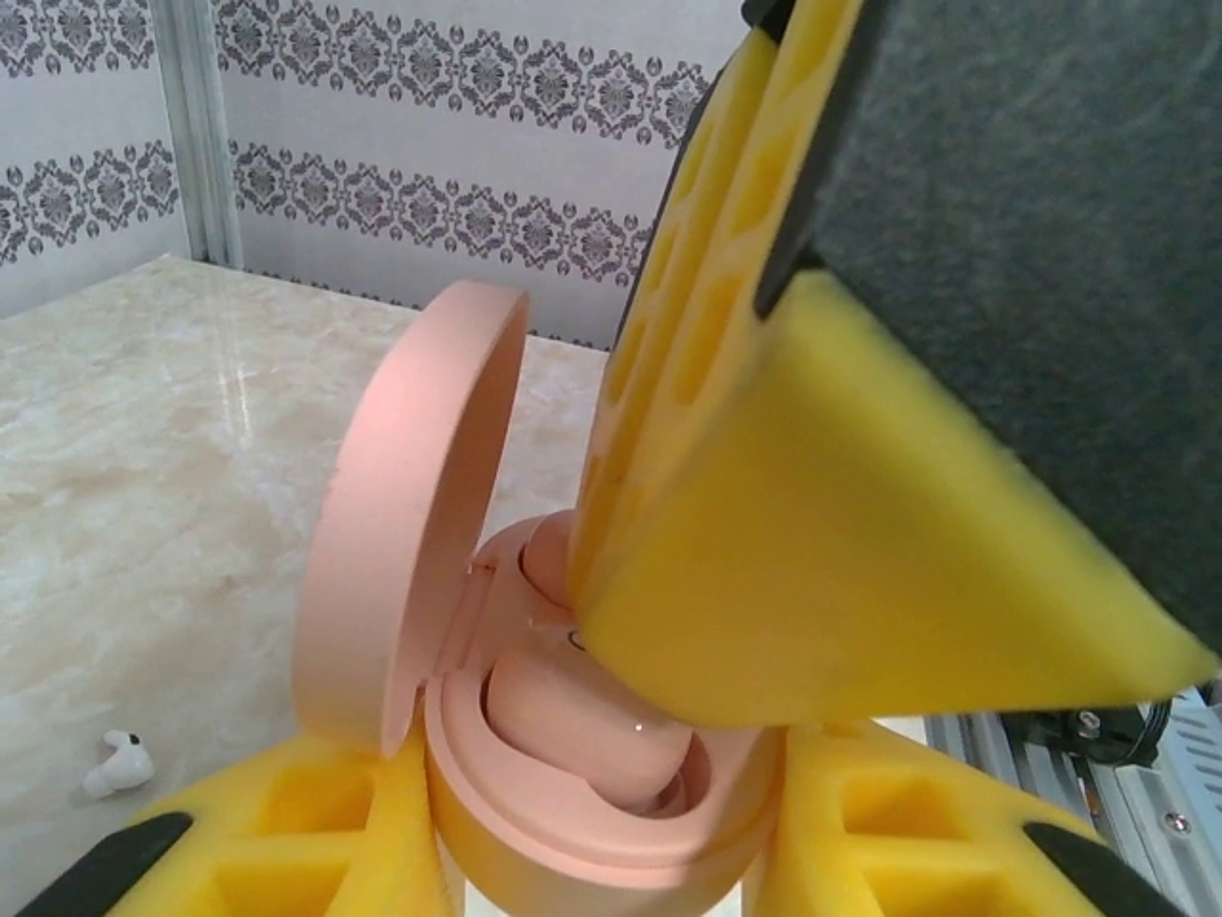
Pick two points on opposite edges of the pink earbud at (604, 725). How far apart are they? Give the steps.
True size ≈ 2.1 cm
Endpoints: (497, 661), (679, 770)
Apparent size = √((679 - 497)² + (770 - 661)²) = 212 px
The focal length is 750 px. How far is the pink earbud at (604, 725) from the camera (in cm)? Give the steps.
Depth = focal length · true size / apparent size = 750 · 2.1 / 212 = 7.4 cm
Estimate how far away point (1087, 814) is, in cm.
33.8
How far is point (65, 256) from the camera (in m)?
0.652
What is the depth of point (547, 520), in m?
0.101
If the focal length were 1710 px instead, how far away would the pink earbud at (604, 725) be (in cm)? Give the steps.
Depth = focal length · true size / apparent size = 1710 · 2.1 / 212 = 16.9 cm
